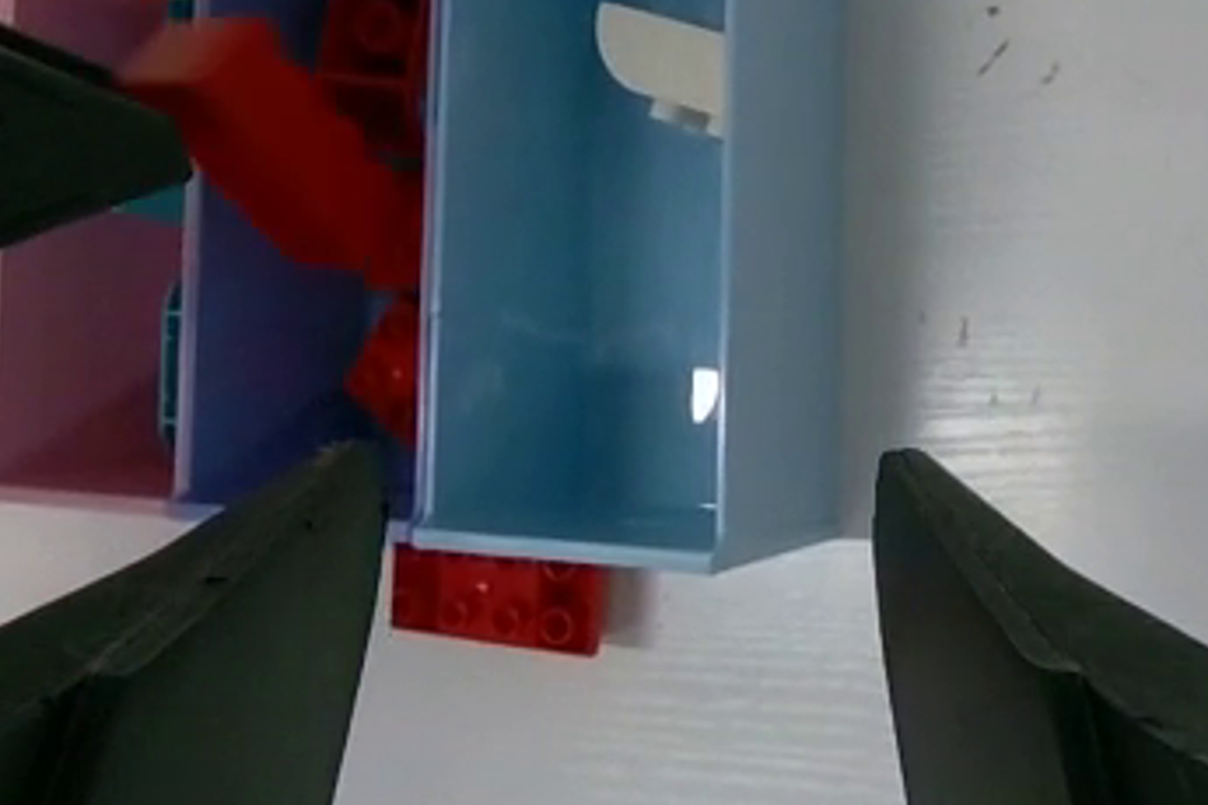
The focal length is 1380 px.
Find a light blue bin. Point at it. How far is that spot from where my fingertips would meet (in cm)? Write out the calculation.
Where the fingertips would meet: at (621, 478), depth ~ 14.9 cm
Light blue bin: at (632, 267), depth ~ 36.8 cm
Ahead = object depth - fingertip depth = 36.8 - 14.9 = 21.9 cm
Right of the fingertips ~ -0.6 cm
Down from the fingertips ~ -2.8 cm
Distance = sqrt(ahead**2 + right**2 + down**2) = sqrt(21.9**2 + (-0.6)**2 + (-2.8)**2) = 22.1 cm
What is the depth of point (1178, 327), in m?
0.308
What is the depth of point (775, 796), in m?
0.341
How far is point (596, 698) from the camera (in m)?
0.365
